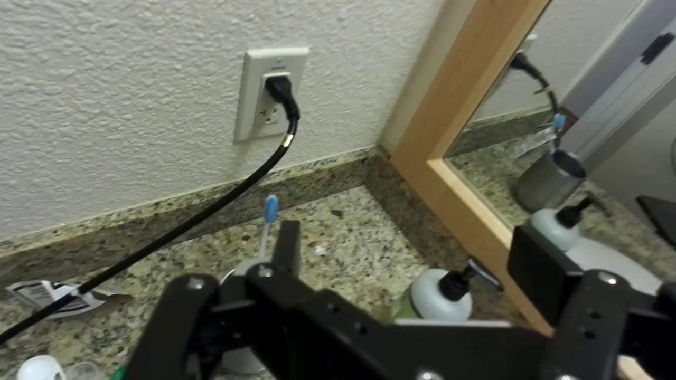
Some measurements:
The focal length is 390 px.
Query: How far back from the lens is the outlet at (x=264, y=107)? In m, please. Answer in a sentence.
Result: The depth of the outlet at (x=264, y=107) is 0.42 m.
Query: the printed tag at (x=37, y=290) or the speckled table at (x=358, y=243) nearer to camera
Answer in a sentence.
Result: Looking at the printed tag at (x=37, y=290) and the speckled table at (x=358, y=243), the camera sits closer to the printed tag.
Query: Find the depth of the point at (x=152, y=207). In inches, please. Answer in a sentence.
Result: The camera is separated from the point at (x=152, y=207) by 17 in.
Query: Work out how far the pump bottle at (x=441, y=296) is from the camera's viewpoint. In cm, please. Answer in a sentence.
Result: The camera is separated from the pump bottle at (x=441, y=296) by 41 cm.
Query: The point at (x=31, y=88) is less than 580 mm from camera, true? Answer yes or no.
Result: yes
